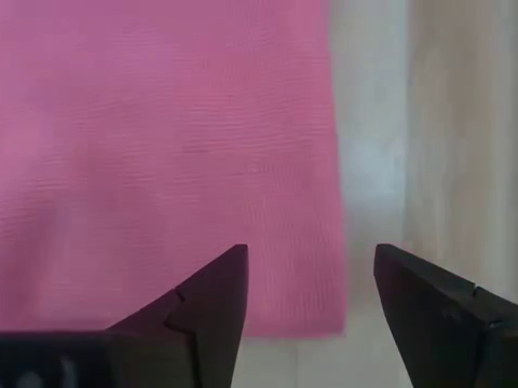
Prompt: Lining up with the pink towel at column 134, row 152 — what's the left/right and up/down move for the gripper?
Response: 2.7 inches left, 0.9 inches up

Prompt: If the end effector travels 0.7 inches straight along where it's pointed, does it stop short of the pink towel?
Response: yes

